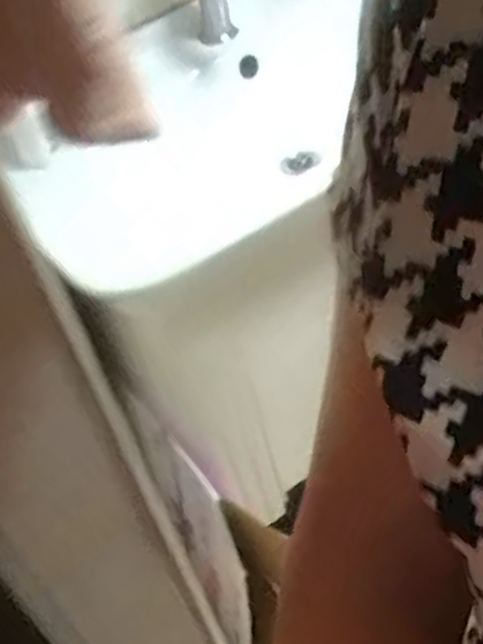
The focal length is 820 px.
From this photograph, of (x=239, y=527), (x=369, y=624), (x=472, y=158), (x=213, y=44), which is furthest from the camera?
(x=213, y=44)

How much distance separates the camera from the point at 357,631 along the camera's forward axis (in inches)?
12.78

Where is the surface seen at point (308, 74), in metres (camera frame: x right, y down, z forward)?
(0.090, -0.330, 1.134)

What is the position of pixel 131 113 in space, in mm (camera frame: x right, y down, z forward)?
(-37, -71, 286)

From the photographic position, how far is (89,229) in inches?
37.23

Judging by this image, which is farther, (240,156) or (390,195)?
(240,156)

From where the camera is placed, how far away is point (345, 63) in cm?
115.2

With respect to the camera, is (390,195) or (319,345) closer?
(390,195)

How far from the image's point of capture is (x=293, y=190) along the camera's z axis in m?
1.131

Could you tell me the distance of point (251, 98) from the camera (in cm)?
109.7

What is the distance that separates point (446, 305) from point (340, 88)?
3.268ft

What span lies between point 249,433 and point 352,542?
2.275 ft

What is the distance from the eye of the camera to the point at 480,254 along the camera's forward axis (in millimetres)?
202

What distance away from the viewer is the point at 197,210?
3.518 feet

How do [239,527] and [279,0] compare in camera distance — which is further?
[279,0]

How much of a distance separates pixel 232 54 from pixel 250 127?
91 mm

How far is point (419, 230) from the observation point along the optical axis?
209 mm

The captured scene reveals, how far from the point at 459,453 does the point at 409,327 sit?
0.035m

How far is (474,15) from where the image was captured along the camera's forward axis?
0.195 meters

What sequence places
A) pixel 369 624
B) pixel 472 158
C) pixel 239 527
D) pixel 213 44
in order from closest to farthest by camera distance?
pixel 472 158, pixel 369 624, pixel 239 527, pixel 213 44

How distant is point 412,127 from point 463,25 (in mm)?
24

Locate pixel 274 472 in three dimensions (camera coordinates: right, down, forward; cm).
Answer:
(4.5, 20.1, 107.3)

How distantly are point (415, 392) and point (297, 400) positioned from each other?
0.841 m
